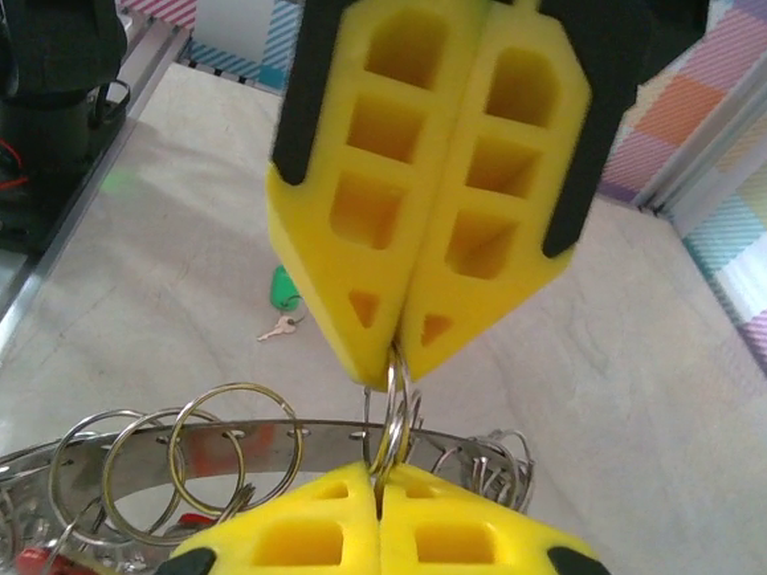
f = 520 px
Give the fingertip-relative position of the red tag @ column 35, row 569, gripper frame.
a: 8.9 centimetres left, 4.9 centimetres up, 2.0 centimetres forward b: 8.9 centimetres right, 4.9 centimetres down, 2.0 centimetres forward c: 8.9 centimetres left, 4.9 centimetres down, 2.0 centimetres forward d: 8.9 centimetres right, 4.9 centimetres up, 2.0 centimetres forward
c
